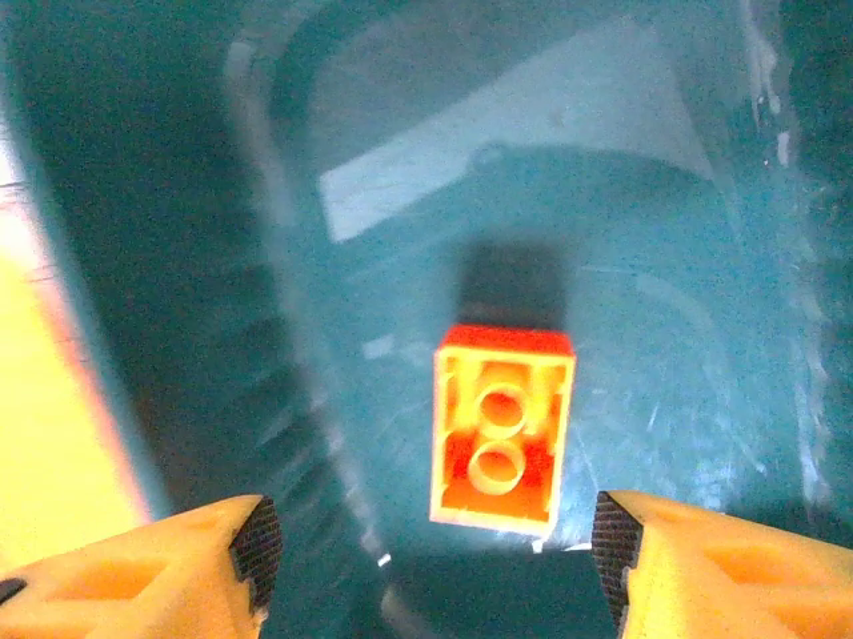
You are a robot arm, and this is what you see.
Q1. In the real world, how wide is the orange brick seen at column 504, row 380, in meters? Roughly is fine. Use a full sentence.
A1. The breadth of the orange brick seen at column 504, row 380 is about 0.03 meters.

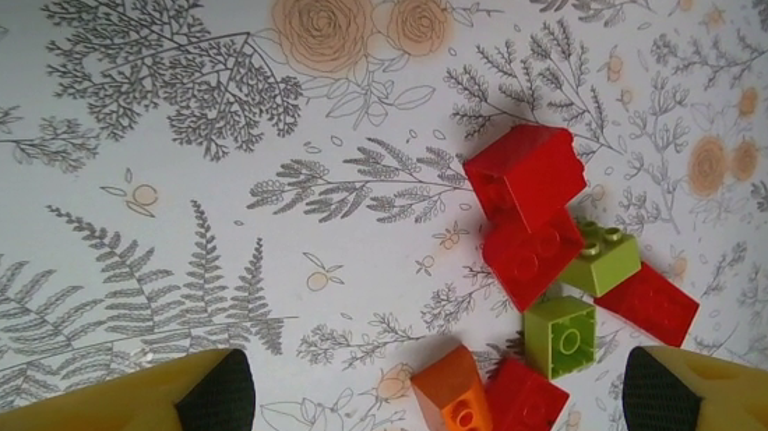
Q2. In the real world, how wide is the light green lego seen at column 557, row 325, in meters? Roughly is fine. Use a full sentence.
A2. The breadth of the light green lego seen at column 557, row 325 is about 0.04 meters.

